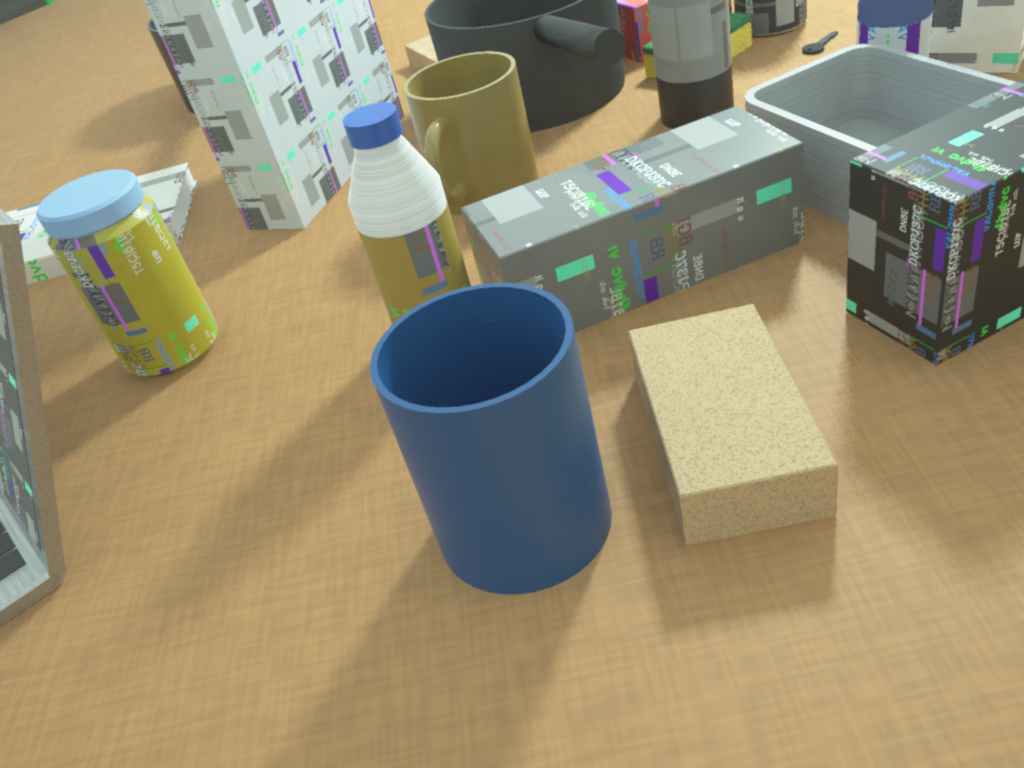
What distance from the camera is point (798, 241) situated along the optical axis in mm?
563

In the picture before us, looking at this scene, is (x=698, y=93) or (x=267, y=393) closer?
(x=267, y=393)

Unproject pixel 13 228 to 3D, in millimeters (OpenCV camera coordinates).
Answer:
(-218, -68, 389)

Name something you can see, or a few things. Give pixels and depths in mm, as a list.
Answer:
- key (818, 45): 786 mm
- mug (502, 453): 346 mm

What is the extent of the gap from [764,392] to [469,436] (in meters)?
0.16

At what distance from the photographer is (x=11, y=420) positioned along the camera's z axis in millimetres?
446

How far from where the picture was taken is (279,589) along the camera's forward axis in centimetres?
43.3

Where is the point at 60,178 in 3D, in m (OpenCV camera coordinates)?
(-0.479, -0.218, 0.945)

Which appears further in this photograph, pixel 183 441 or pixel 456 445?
pixel 183 441

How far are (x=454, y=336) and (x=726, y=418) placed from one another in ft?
0.43

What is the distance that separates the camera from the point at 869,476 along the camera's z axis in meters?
0.41

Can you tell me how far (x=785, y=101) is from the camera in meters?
0.63

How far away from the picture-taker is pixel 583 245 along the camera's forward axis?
0.51 m

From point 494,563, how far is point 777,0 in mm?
646

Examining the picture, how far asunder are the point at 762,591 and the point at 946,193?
7.80 inches

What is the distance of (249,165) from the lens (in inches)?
27.66

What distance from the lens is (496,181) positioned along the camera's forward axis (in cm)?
66.8

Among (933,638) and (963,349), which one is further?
(963,349)
